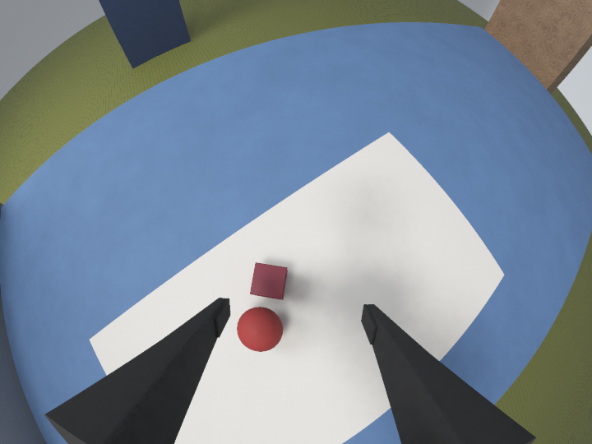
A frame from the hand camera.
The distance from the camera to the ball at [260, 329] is 19.3 cm.
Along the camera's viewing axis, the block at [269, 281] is 21.9 cm out.
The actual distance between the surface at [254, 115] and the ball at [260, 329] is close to 27.1 cm.
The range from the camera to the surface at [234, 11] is 160.2 cm.
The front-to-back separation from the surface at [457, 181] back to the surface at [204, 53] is 105.8 cm.
